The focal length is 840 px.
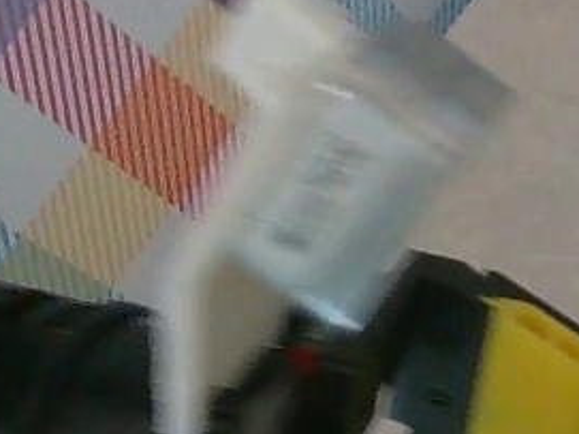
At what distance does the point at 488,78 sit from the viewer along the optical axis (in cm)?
14.0

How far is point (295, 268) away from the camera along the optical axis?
0.135 meters

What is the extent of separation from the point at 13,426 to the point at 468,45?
0.582 meters

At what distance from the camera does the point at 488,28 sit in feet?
2.226

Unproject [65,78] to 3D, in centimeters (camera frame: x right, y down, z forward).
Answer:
(-16.5, -10.2, 66.9)

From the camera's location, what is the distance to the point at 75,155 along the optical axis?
2.255 feet

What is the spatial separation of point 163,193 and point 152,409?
567 millimetres

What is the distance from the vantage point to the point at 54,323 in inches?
7.27

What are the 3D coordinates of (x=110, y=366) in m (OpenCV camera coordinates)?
(-0.036, 0.031, 0.174)

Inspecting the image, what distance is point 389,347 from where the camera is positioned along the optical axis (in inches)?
7.63

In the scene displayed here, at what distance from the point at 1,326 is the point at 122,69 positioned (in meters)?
0.524

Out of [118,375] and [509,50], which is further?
[509,50]

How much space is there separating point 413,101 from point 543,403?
10.9 centimetres

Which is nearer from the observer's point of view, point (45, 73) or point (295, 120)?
point (295, 120)

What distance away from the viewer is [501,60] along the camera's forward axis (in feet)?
2.101

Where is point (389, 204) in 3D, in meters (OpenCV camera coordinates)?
(0.015, -0.002, 0.126)

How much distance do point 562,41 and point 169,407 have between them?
0.518 m

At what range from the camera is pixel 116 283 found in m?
0.728

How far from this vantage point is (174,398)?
0.156 meters

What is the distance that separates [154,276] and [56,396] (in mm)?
576

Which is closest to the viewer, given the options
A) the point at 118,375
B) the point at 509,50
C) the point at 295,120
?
the point at 295,120

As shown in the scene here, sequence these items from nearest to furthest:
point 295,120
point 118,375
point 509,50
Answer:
point 295,120
point 118,375
point 509,50
